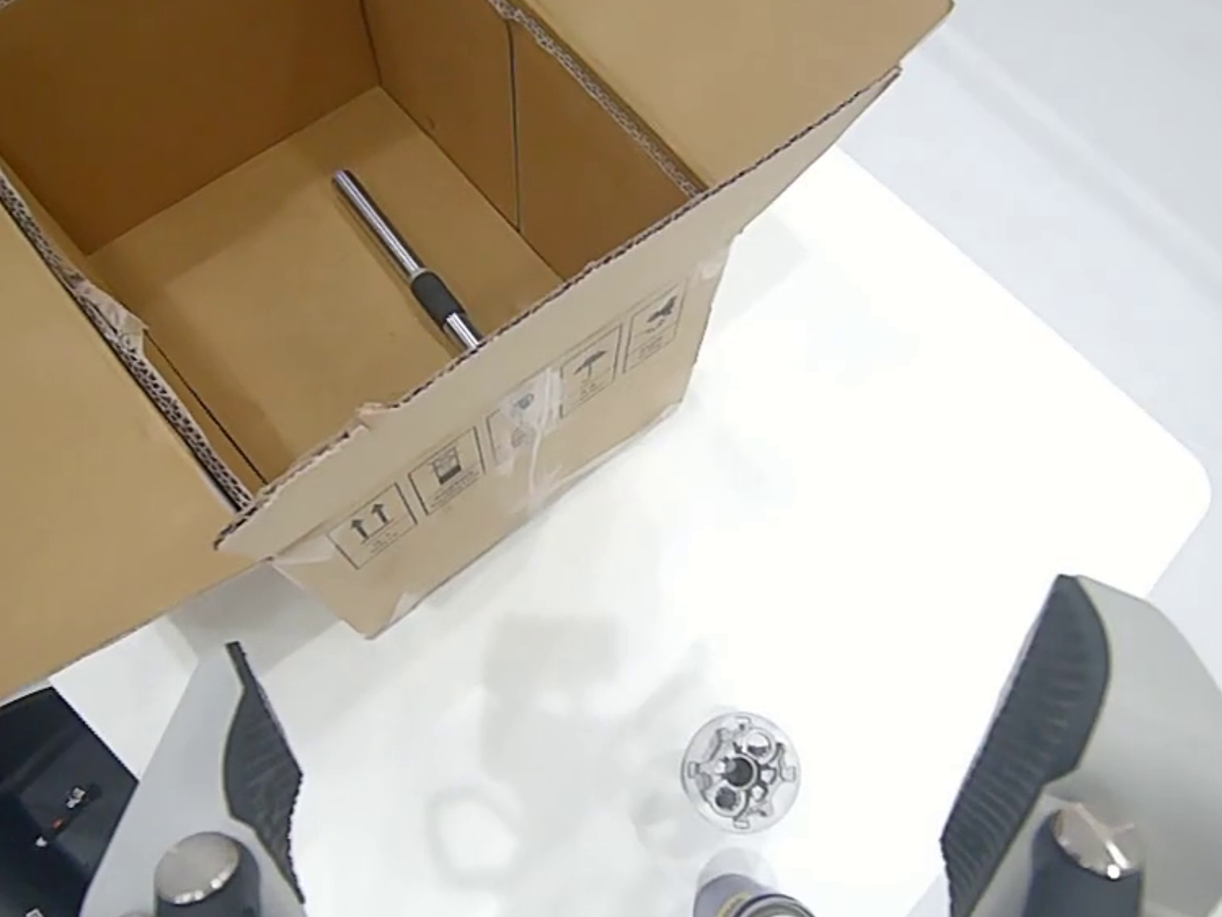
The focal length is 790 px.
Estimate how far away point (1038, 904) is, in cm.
7.2
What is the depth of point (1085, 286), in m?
1.310
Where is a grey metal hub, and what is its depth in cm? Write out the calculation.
Location: (743, 761)
Opposite edges: (699, 729), (783, 813)
Size in the image = sqrt((783 - 699)^2 + (813 - 729)^2) = 119 px
Actual size ≈ 5.8 cm
Depth = focal length * actual size / size in the image = 790 * 5.8 / 119 = 38.5 cm
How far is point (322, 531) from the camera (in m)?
0.275
